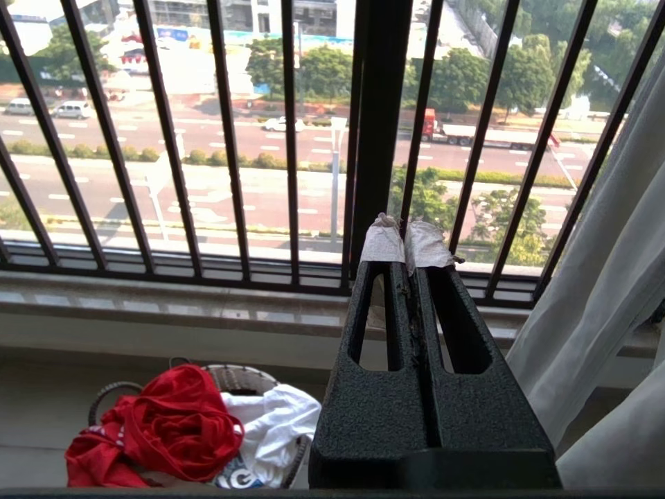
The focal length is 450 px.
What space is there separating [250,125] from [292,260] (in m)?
0.351

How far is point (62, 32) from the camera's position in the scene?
0.873 metres

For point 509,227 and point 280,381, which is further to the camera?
point 280,381

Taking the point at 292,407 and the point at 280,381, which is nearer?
the point at 292,407

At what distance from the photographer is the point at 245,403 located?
925mm

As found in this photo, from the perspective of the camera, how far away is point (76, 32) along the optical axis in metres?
0.858

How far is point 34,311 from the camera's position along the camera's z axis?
4.007 feet

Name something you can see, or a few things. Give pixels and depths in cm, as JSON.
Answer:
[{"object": "laundry basket", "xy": [239, 377], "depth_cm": 100.3}]

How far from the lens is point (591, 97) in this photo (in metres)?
0.837

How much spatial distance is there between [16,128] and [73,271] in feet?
1.248

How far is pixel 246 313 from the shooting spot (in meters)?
1.194

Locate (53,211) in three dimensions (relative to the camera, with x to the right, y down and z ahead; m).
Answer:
(-0.692, -0.094, 1.183)

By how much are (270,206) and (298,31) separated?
41.5 centimetres

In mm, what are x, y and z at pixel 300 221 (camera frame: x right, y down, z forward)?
(-77, -70, 1141)

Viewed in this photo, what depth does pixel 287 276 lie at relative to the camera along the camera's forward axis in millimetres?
1213

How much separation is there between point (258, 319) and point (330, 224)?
1.003 ft

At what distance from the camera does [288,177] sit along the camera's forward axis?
1000mm
